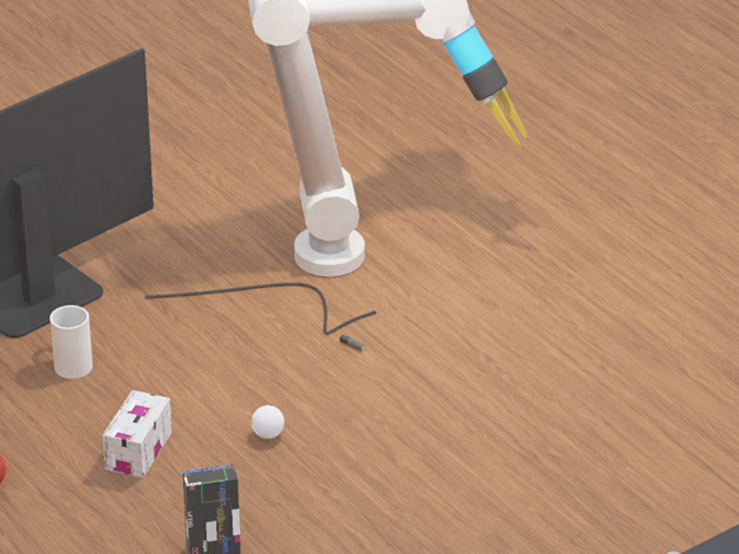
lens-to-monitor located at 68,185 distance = 16 ft
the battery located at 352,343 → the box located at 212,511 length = 2 ft
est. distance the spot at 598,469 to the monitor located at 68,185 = 4 ft
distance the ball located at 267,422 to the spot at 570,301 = 2 ft
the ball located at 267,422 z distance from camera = 16 ft
